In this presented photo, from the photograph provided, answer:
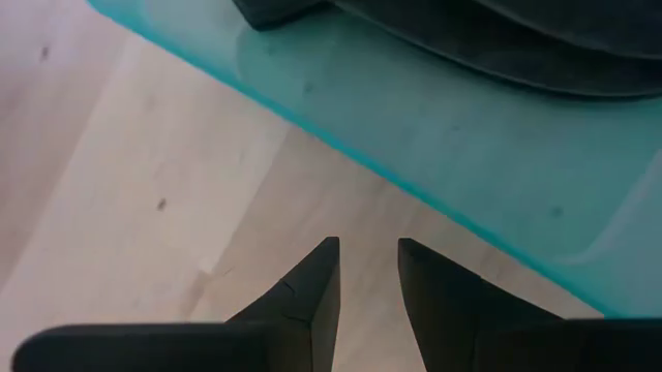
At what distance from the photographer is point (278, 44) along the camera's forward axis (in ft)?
0.479

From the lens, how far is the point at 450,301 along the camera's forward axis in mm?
67

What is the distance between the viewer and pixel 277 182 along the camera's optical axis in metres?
0.145

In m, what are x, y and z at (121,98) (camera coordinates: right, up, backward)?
(-0.102, 0.043, -0.159)

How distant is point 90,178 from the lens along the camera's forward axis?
0.161 meters

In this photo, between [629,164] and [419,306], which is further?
[629,164]

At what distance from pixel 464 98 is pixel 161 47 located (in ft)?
0.454

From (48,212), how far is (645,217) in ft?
0.850

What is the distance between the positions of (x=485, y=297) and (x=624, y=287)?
0.096m

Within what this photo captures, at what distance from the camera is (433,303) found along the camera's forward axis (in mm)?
76

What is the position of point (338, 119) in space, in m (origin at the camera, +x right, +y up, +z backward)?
(0.002, 0.029, -0.141)

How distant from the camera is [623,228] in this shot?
0.122 m

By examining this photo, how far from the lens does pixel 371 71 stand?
139 millimetres

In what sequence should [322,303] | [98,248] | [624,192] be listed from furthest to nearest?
[98,248], [624,192], [322,303]

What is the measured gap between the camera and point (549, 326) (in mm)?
40

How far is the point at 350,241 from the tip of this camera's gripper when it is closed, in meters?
0.030

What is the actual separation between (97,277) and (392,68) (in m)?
0.167

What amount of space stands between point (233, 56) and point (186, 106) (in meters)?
0.032

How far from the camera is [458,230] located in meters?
0.133

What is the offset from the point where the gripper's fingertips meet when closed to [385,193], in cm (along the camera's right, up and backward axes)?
(1.1, 1.7, -2.8)

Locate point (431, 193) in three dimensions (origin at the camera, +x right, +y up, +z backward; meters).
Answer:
(0.039, -0.002, -0.134)

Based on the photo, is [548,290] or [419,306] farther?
[548,290]

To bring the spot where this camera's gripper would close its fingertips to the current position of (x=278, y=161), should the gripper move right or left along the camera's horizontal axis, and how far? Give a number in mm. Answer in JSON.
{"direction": "left", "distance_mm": 34}

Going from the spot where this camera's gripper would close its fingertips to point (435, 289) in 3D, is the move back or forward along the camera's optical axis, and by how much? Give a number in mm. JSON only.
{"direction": "back", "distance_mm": 36}

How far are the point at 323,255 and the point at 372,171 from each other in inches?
2.25

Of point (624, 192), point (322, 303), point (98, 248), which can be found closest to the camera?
point (322, 303)

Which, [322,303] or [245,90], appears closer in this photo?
[322,303]
